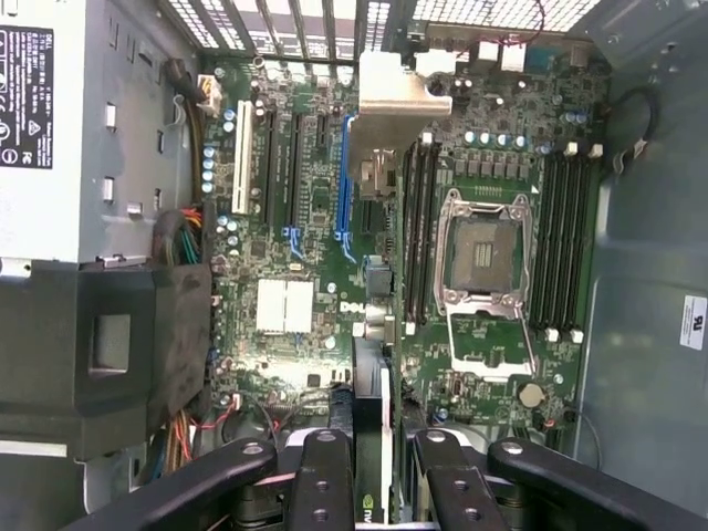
Can you tell if pixel (146, 497) is closer to the camera than pixel (333, 235)?
Yes.
What's the distance from my viewpoint to pixel (246, 181)?
336 mm.
Measure pixel (294, 351) to pixel (439, 417), straight line.
132 mm.
